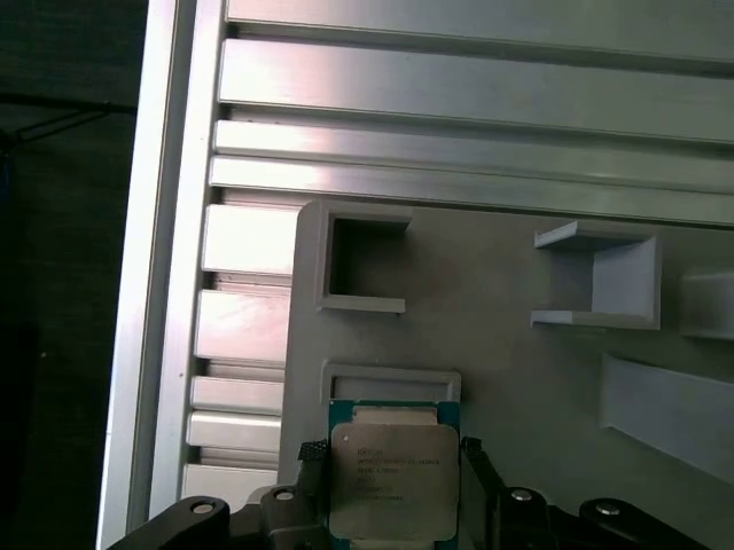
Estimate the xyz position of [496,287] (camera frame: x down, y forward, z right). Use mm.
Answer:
(3, 204, 59)

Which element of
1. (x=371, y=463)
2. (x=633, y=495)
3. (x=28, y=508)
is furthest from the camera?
(x=28, y=508)

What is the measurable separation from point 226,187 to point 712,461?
0.702ft

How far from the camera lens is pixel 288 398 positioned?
20.0cm

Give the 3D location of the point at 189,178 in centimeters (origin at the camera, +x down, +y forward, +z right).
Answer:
(-4.8, 21.2, -8.2)

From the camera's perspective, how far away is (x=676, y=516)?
201mm

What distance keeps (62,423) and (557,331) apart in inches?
46.23

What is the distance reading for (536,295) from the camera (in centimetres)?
20.4

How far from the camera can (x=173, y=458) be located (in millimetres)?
206

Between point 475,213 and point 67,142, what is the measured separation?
46.86 inches

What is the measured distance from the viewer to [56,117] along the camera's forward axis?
0.989 m

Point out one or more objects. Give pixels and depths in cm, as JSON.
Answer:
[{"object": "cpu", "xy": [395, 481], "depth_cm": 14.8}]

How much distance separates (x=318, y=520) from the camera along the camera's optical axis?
0.100 m

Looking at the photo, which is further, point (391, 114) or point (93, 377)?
point (93, 377)

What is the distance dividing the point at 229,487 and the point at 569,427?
0.155 m

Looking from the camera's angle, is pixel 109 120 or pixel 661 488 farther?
pixel 109 120

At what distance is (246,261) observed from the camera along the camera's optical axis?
0.211 m

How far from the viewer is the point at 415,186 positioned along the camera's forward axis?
213 millimetres
